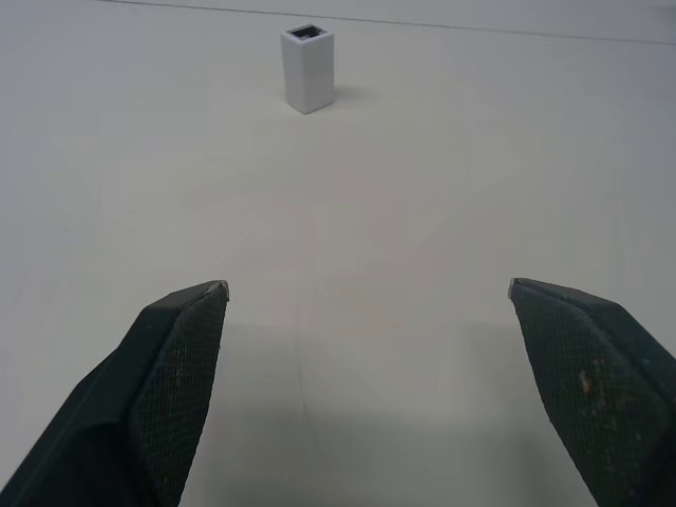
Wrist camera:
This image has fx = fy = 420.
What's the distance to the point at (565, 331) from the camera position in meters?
0.077 m, roughly.

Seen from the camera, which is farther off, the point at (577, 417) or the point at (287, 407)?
The point at (287, 407) lies farther out.

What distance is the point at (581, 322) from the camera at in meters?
0.072 m from the camera.

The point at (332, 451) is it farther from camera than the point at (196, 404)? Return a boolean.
True

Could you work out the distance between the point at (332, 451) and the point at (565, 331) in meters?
Somewhere around 0.062 m.

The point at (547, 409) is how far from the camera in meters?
It's about 0.083 m away.

